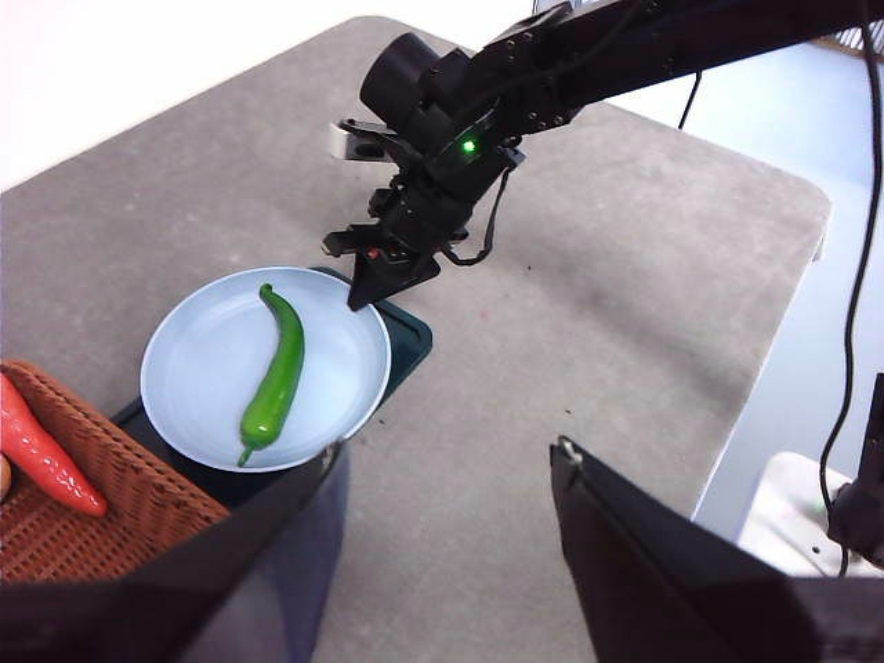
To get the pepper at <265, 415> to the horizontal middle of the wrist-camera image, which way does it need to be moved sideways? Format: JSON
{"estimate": "right"}

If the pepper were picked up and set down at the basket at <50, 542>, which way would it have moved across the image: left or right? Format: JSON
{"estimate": "left"}

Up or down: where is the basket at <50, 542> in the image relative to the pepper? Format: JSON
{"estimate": "down"}

